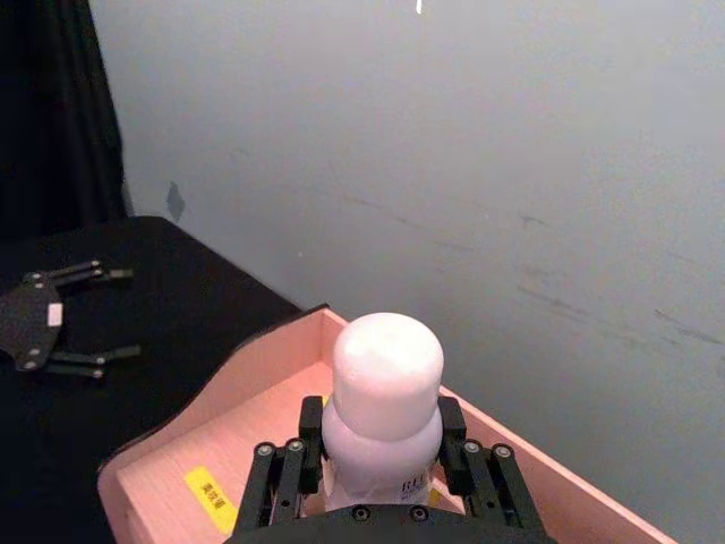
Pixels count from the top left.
I want to know how far point (60,445) is from point (657,178). (in mm) Return JSON.
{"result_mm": 513}

What's the camera's distance to point (60,445)? (in mm) Return JSON.
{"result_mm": 390}

How far from the camera would you say point (538,396) is? (in mm) Return JSON.
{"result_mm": 394}

In this picture, how far from the camera is point (552,503)? (in mm) Return JSON.
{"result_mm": 254}

